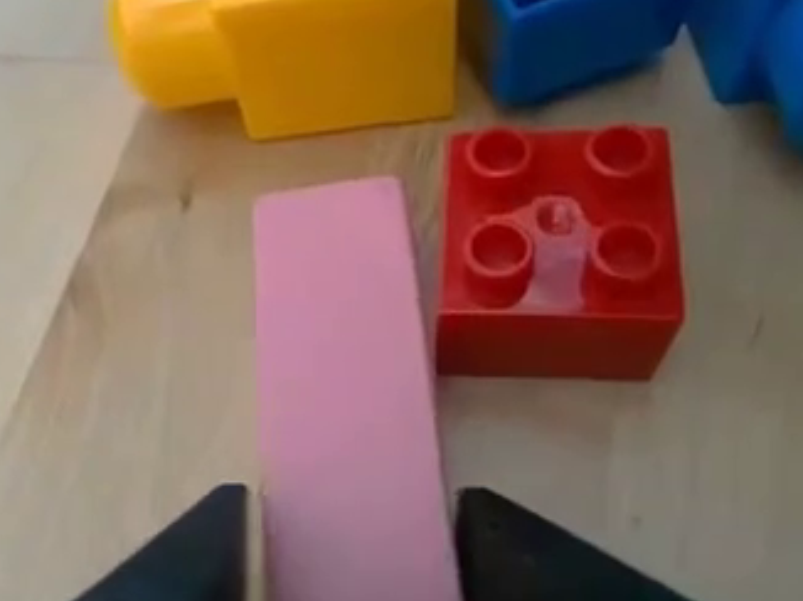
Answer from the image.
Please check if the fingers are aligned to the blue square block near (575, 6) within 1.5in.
Nope.
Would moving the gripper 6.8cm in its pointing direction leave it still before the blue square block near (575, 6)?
Nope.
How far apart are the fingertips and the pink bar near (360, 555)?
1.0cm.
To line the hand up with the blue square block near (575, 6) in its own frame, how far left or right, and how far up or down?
Right by 3.5cm, then up by 7.0cm.
